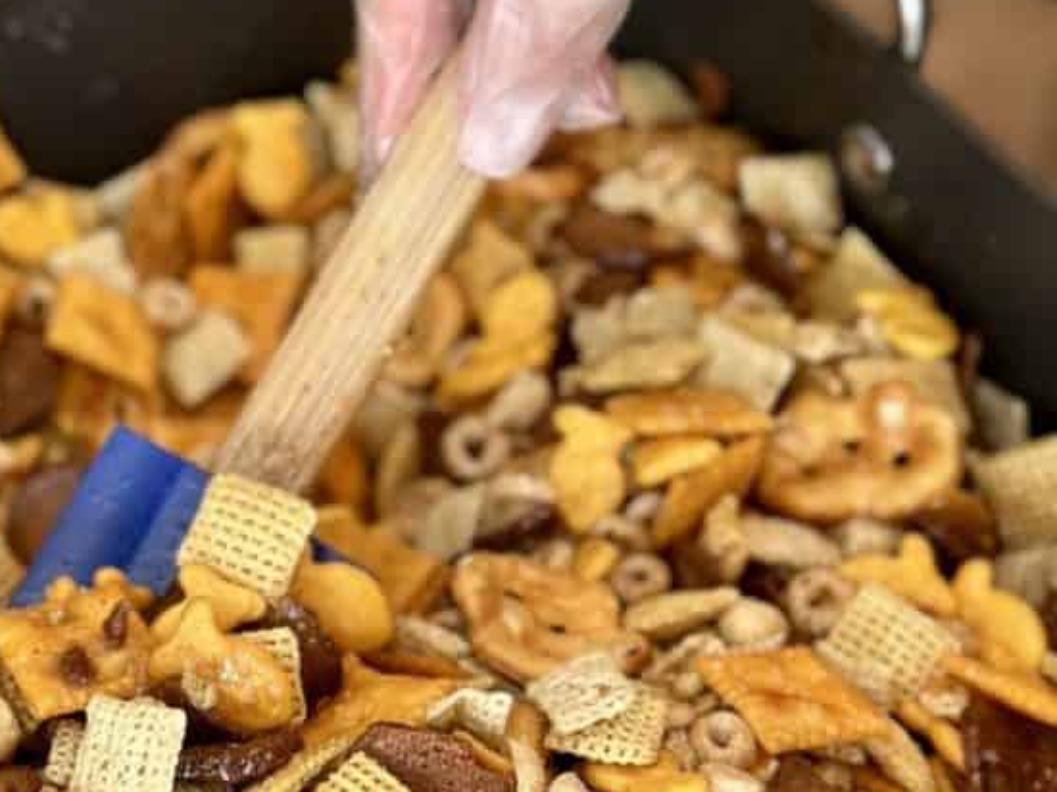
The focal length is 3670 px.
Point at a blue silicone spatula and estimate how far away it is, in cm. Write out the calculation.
Position in the image: (300, 368)
Endpoints: (37, 600), (466, 168)
Size in pixels = √((466 - 37)² + (600 - 168)²) = 609 px
Physical size ≈ 11.1 cm
Depth = focal length · physical size / size in pixels = 3670 · 11.1 / 609 = 66.9 cm
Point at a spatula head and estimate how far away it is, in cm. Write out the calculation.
Position in the image: (122, 518)
Endpoints: (14, 602), (185, 460)
Size in pixels = √((185 - 14)² + (602 - 460)²) = 222 px
Physical size ≈ 4.1 cm
Depth = focal length · physical size / size in pixels = 3670 · 4.1 / 222 = 67.8 cm
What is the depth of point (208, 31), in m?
0.786
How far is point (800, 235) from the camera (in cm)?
74.5
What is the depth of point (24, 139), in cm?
78.5
